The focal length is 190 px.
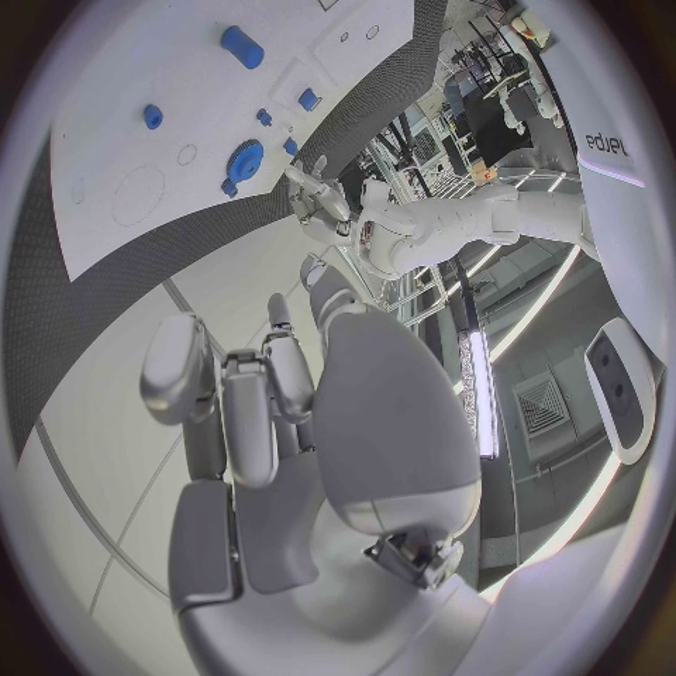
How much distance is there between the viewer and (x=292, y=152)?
0.885ft

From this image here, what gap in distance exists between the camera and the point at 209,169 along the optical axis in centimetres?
18.1

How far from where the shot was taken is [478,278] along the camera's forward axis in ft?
10.694

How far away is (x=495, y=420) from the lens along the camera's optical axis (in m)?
0.443

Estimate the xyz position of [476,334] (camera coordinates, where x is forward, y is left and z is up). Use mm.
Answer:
(581, -534, 10)

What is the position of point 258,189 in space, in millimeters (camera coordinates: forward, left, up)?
(334, 153, 249)

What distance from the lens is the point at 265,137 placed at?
0.702 ft

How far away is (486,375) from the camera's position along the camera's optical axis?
1.682 feet

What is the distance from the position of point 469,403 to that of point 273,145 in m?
0.766

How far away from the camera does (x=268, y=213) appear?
1.591ft

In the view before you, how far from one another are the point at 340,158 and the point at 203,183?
481 mm

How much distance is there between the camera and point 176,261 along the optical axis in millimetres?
277

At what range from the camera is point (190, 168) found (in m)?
0.153

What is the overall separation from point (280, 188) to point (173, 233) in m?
0.285

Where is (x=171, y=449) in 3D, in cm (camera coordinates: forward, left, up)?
(75.9, 88.9, -49.7)
